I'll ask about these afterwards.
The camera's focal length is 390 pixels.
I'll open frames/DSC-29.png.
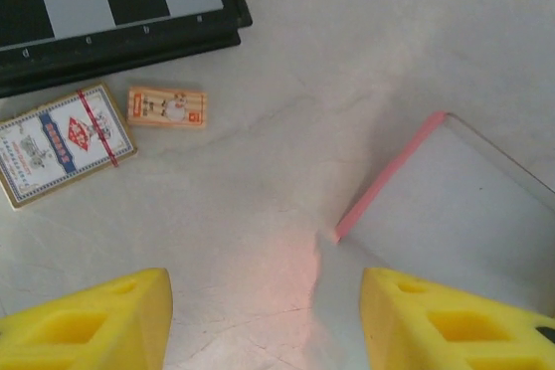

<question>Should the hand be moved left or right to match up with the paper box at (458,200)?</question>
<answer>Right, as far as I can tell.</answer>
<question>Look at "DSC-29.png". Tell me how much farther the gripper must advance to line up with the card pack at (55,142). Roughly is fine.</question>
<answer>Estimated 172 millimetres.</answer>
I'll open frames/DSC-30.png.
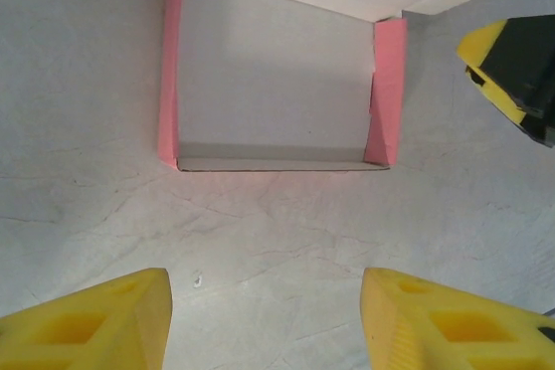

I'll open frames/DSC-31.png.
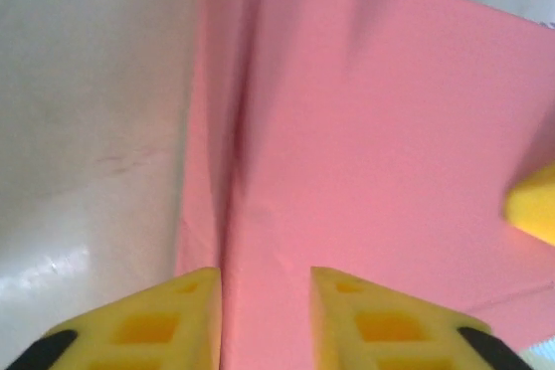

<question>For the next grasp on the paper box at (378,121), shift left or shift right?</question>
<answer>I'm going with right.</answer>
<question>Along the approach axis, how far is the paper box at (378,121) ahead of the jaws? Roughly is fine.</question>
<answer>66 millimetres or so.</answer>
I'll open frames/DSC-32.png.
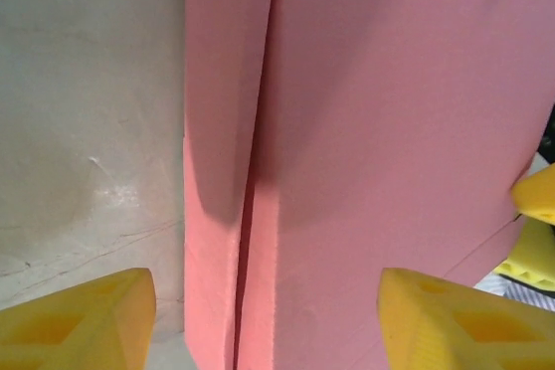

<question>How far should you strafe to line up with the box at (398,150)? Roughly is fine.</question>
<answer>Maybe 41 millimetres to the right.</answer>
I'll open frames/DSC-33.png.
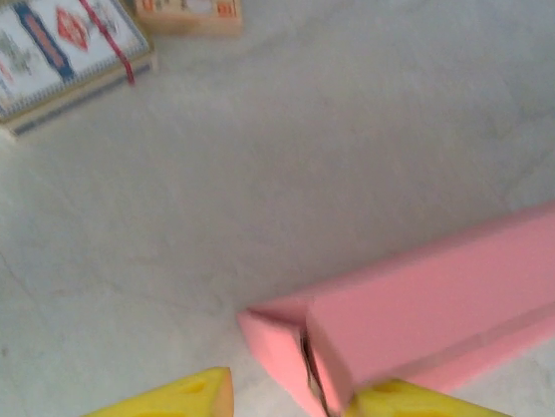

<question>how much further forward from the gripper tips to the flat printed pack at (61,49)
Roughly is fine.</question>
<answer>The flat printed pack at (61,49): 153 millimetres.</answer>
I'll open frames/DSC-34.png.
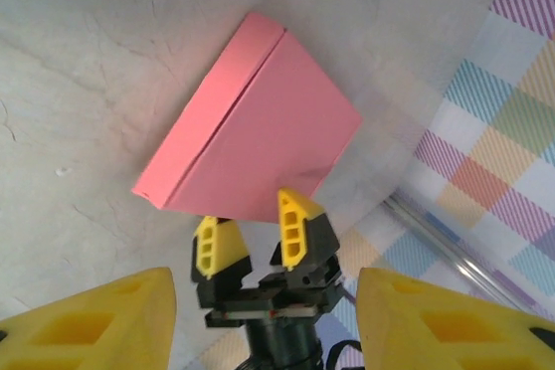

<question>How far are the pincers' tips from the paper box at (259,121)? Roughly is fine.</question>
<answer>169 millimetres in a straight line.</answer>
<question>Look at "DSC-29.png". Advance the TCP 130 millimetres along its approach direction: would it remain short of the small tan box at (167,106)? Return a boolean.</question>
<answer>true</answer>
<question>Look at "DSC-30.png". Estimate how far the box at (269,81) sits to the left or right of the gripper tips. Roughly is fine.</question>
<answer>Maybe 4 millimetres to the right.</answer>
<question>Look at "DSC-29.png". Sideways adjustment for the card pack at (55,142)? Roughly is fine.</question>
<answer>I'd say 143 millimetres to the left.</answer>
